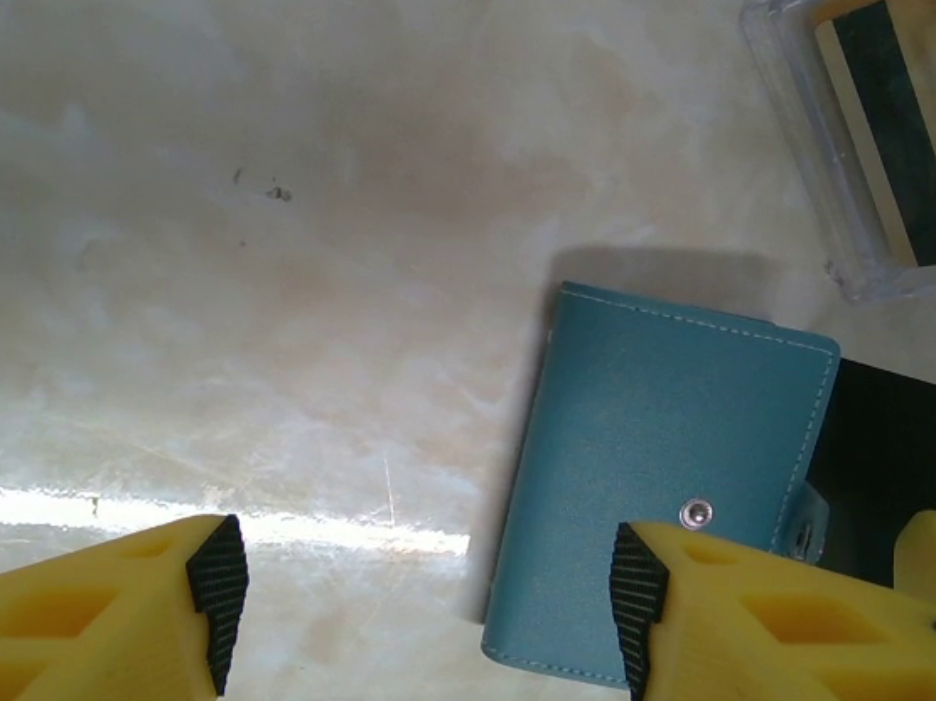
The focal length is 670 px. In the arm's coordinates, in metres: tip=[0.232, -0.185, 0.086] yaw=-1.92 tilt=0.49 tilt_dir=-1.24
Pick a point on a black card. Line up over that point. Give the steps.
Black card: pixel (891, 464)
Spot straight below the gripper: (311, 406)
Offset right in the image ≈ 0.151 m
Offset up in the image ≈ -0.022 m
Image right, in the arm's axes = (cos(yaw), sin(yaw)) = (cos(-1.92), sin(-1.92)) = (-0.342, -0.940)
Image up, in the arm's axes = (-sin(yaw), cos(yaw)) = (0.940, -0.342)
Move = offset right * image right + offset up * image up = 0.151 * (-0.342, -0.940) + (-0.022) * (0.940, -0.342) = (-0.072, -0.134) m
Goal = tip + move = (0.232, -0.185) + (-0.072, -0.134) = (0.160, -0.319) m
Length of the move = sqrt((-0.072)^2 + (-0.134)^2) = 0.152 m
Lined up before the move (within 0.02 m)? 0.152 >= 0.02, so no
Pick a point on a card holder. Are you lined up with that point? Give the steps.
Card holder: pixel (663, 472)
Spot straight below the gripper: (311, 406)
Offset right in the image ≈ 0.085 m
Offset up in the image ≈ -0.020 m
Image right, in the arm's axes = (cos(yaw), sin(yaw)) = (cos(-1.92), sin(-1.92)) = (-0.342, -0.940)
Image up, in the arm's axes = (-sin(yaw), cos(yaw)) = (0.940, -0.342)
Move = offset right * image right + offset up * image up = 0.085 * (-0.342, -0.940) + (-0.020) * (0.940, -0.342) = (-0.048, -0.073) m
Goal = tip + move = (0.232, -0.185) + (-0.048, -0.073) = (0.184, -0.258) m
Length of the move = sqrt((-0.048)^2 + (-0.073)^2) = 0.087 m
Lined up (within 0.02 m)? 0.087 >= 0.02, so no
